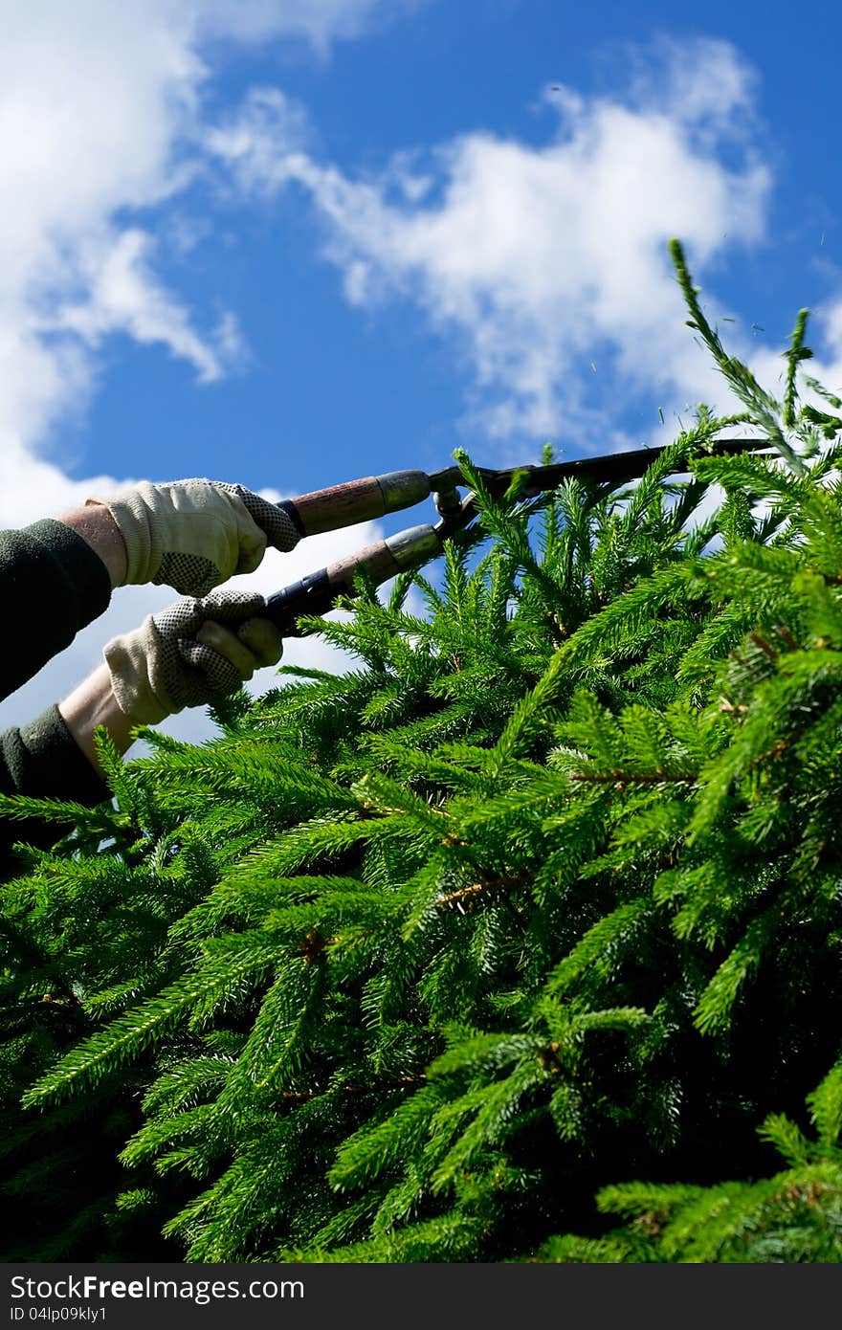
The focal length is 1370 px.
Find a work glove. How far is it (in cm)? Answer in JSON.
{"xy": [194, 532], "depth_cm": 101.6}
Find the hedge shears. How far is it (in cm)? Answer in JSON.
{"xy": [427, 535], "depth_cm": 100.5}
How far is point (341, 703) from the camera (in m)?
0.785
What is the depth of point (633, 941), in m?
0.559
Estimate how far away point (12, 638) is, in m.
0.909
